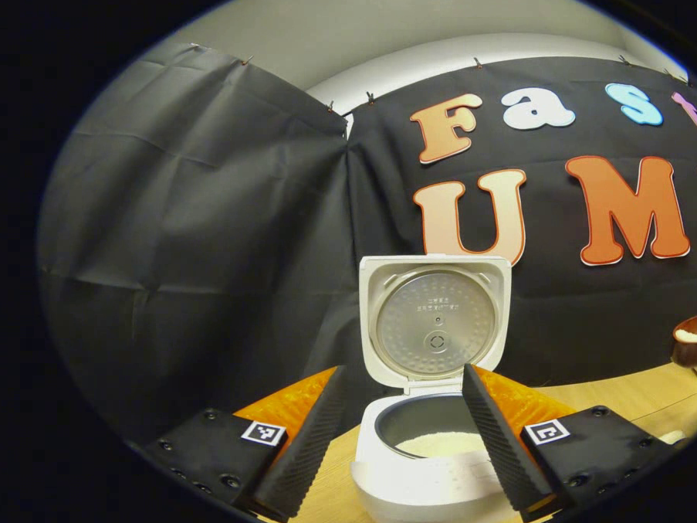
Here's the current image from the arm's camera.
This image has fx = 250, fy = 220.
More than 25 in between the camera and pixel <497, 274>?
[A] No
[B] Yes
A
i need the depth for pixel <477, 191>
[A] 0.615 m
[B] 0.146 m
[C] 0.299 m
A
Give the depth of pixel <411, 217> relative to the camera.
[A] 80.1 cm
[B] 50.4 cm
A
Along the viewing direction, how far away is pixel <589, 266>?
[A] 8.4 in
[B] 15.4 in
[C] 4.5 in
B
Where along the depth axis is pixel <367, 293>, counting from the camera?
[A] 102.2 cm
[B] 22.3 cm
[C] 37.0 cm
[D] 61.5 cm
C
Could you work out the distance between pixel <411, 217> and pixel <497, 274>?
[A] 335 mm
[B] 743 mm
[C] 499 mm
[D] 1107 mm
C
